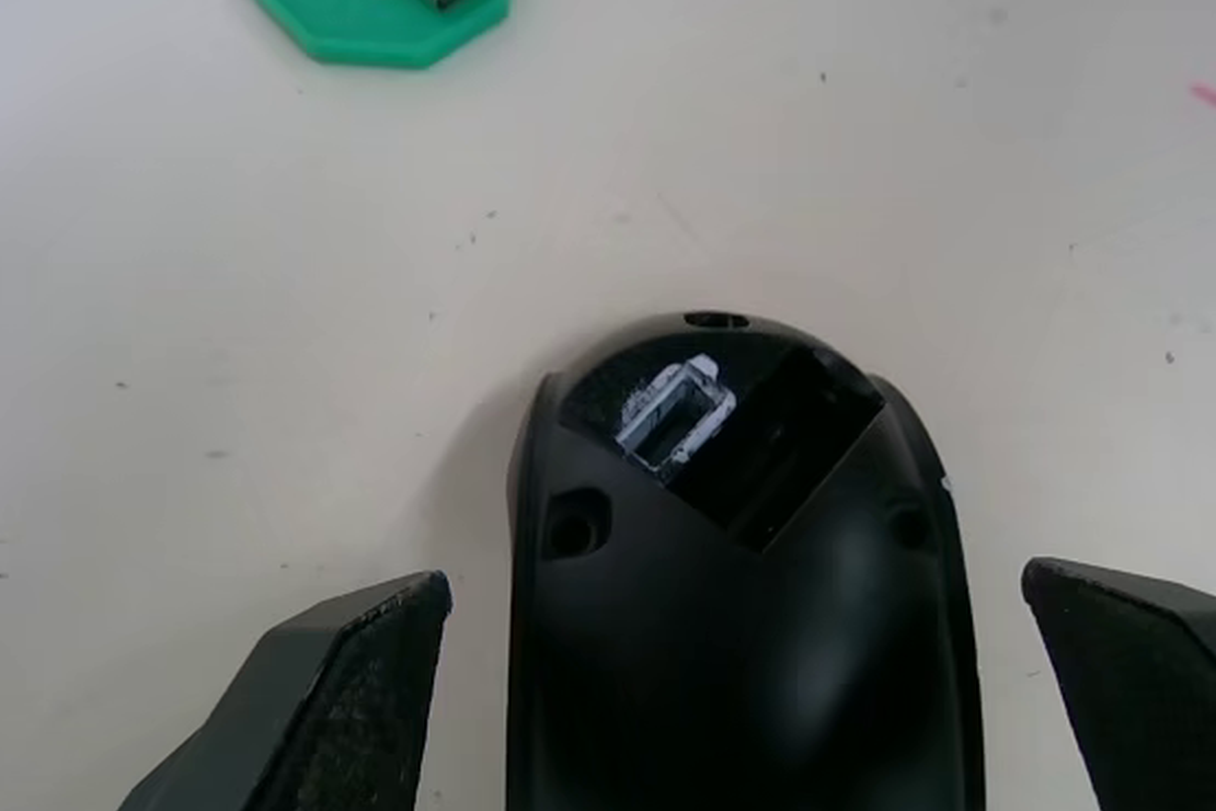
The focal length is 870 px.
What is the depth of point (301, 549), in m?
0.123
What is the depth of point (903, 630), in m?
0.103
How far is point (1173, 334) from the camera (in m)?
0.146
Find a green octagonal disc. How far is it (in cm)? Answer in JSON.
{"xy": [382, 25], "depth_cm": 14.9}
